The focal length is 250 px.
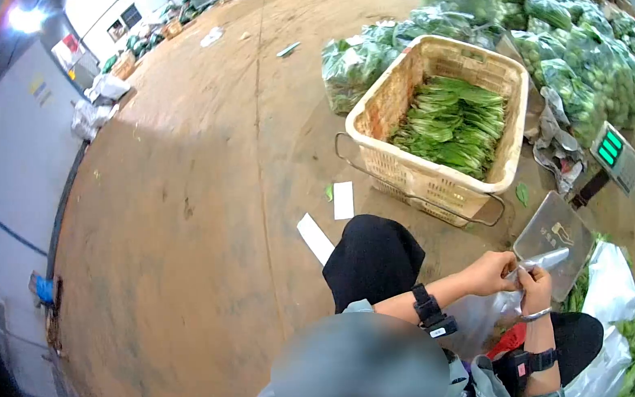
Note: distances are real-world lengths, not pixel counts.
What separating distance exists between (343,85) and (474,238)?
82.1 centimetres

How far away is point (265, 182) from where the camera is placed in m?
1.10

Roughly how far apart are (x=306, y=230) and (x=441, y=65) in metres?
0.91

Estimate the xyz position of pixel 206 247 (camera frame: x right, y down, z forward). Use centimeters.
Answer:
(-51.7, 22.3, 104.9)

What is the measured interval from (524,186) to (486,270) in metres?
0.74

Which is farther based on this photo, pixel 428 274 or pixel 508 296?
pixel 428 274

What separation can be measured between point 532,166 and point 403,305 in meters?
0.97

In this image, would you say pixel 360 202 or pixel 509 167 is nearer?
pixel 509 167

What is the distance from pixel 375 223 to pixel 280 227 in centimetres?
59.3

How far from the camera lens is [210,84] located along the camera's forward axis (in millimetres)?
1848

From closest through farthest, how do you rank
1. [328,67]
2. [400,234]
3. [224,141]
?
1. [400,234]
2. [328,67]
3. [224,141]

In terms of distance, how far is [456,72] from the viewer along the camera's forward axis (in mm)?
858

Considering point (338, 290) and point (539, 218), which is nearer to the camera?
point (338, 290)

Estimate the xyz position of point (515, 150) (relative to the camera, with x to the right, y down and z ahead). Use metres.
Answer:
(0.499, -0.123, 0.477)

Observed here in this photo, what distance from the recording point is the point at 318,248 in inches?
34.80

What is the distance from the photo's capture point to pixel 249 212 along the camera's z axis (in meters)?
1.06

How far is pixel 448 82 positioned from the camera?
35.59 inches

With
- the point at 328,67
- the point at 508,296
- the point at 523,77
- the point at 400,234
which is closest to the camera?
the point at 508,296

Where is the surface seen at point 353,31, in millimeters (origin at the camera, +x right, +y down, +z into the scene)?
(231, -1264, 1558)

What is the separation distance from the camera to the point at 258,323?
832 mm

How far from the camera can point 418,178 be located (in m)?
0.64

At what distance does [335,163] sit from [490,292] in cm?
82.9

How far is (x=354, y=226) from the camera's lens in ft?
1.50
